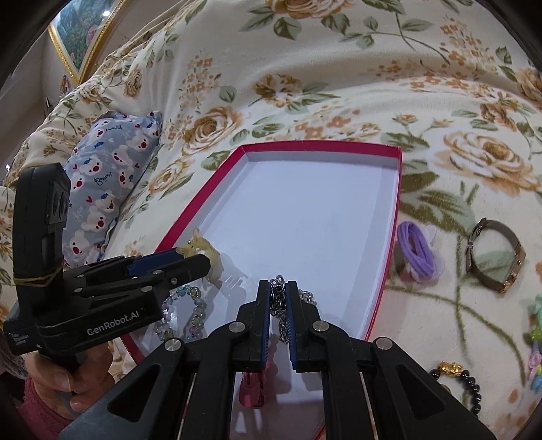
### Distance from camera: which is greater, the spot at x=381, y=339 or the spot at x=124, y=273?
spot at x=124, y=273

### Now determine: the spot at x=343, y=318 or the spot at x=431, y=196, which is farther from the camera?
spot at x=431, y=196

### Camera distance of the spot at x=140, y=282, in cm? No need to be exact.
10

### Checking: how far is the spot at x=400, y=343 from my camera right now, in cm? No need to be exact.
10

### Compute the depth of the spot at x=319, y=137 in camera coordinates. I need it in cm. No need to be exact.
28

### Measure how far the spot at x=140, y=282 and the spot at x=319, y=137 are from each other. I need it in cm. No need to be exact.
29

